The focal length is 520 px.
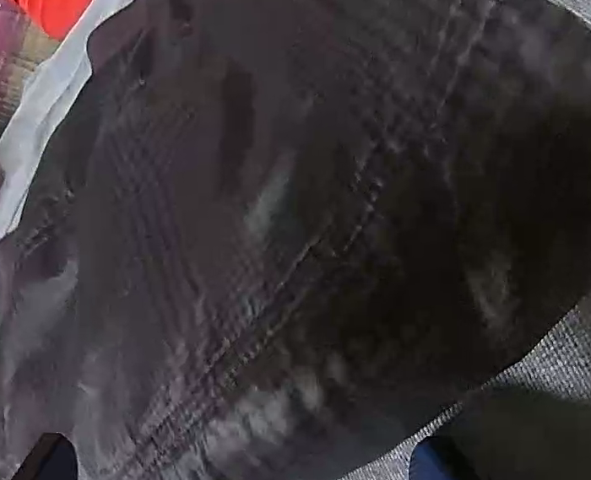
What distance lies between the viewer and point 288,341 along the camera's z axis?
96mm

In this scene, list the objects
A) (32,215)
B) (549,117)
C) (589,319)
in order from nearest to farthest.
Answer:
(549,117), (589,319), (32,215)

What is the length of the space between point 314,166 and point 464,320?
39 millimetres

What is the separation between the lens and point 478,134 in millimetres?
75

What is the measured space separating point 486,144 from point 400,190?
0.017m

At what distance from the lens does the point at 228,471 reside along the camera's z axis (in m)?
0.109

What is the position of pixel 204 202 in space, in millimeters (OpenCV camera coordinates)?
(-21, -9, 121)

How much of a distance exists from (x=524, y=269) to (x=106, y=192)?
0.430 ft

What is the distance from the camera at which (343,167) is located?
9.1cm

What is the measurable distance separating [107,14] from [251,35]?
421mm

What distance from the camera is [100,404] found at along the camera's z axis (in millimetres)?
136

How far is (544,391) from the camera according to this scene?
0.332ft

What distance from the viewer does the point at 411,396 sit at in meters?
0.092

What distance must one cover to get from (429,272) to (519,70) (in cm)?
3.6

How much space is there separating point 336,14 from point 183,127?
5.8 cm

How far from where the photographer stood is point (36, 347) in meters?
0.178

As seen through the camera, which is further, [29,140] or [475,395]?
[29,140]

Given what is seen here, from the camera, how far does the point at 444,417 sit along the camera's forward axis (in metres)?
0.119

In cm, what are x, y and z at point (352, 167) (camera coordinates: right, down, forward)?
(1.0, -1.3, 9.0)

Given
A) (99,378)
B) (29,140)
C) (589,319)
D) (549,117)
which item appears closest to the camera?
(549,117)

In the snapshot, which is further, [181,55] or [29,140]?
[29,140]

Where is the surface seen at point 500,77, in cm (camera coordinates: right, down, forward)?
(3.1, -2.5, 7.1)
